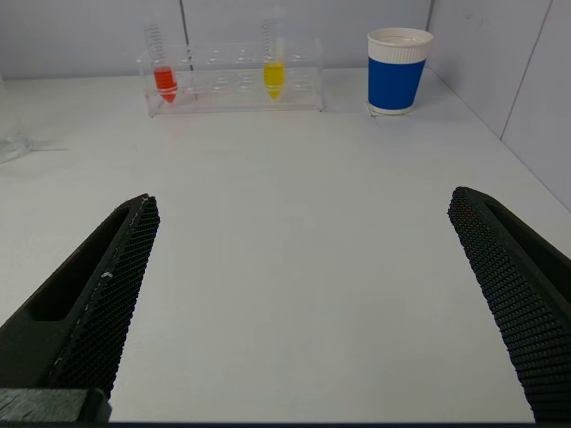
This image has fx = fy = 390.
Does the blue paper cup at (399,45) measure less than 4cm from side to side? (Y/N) N.
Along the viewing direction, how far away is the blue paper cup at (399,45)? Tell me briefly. It's 44.0cm away.
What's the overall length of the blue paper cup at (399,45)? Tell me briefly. 10.7cm, roughly.
